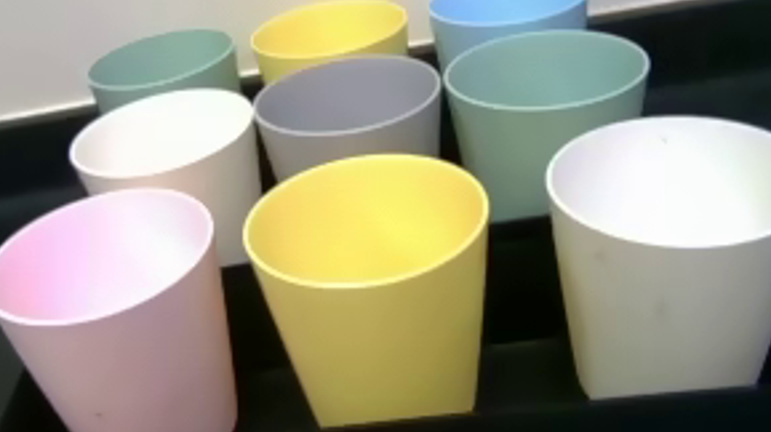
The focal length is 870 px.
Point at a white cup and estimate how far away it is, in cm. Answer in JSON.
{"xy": [681, 190], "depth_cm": 28.2}
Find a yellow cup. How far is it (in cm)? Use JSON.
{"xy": [366, 230], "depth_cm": 30.1}
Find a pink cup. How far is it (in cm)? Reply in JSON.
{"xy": [100, 284], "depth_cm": 30.0}
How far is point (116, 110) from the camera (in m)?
0.362
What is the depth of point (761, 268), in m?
0.229
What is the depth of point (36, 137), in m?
0.481
